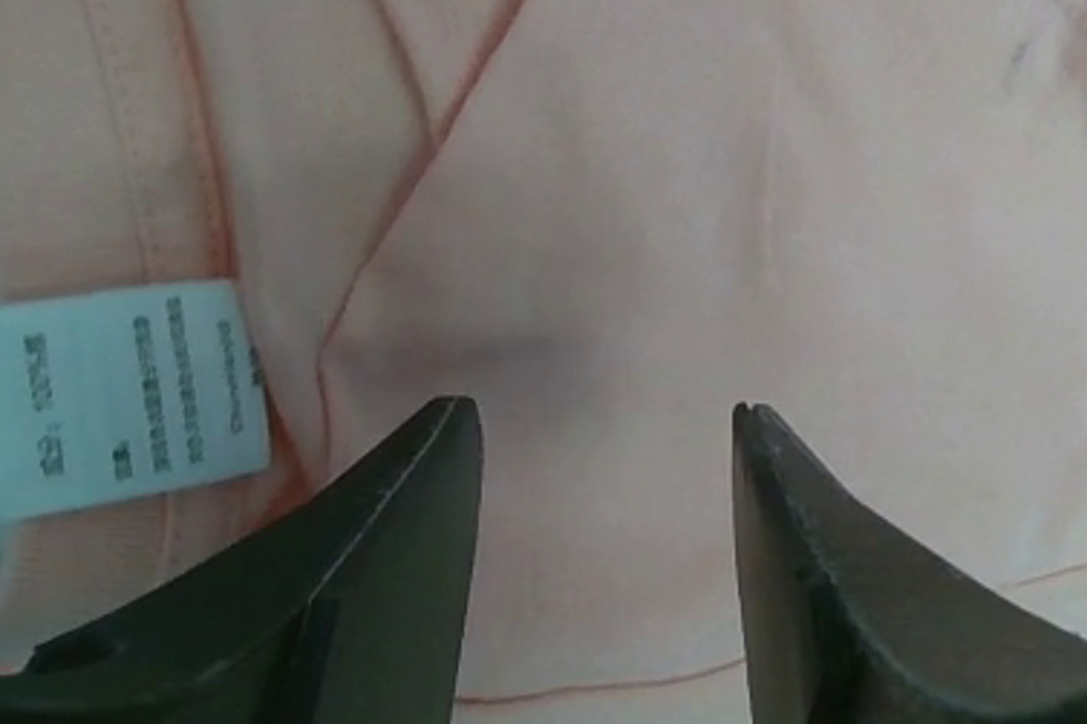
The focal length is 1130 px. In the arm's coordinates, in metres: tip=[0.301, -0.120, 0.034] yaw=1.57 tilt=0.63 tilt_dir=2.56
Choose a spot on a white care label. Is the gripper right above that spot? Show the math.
White care label: pixel (122, 393)
Spot straight below the gripper: (538, 340)
Offset right in the picture ≈ -0.059 m
Offset up in the picture ≈ 0.002 m
Picture right, in the arm's axes = (cos(yaw), sin(yaw)) = (cos(1.57), sin(1.57)) = (0.001, 1.000)
Picture up, in the arm's axes = (-sin(yaw), cos(yaw)) = (-1.000, 0.001)
Move = offset right × picture right + offset up × picture up = -0.059 × (0.001, 1.000) + 0.002 × (-1.000, 0.001) = (-0.002, -0.059) m
Target = tip + move = (0.301, -0.120) + (-0.002, -0.059) = (0.299, -0.179) m
Distance to move = √((-0.002)² + (-0.059)²) = 0.059 m
Lined up (within 0.02 m)? 0.059 ≥ 0.02, so no
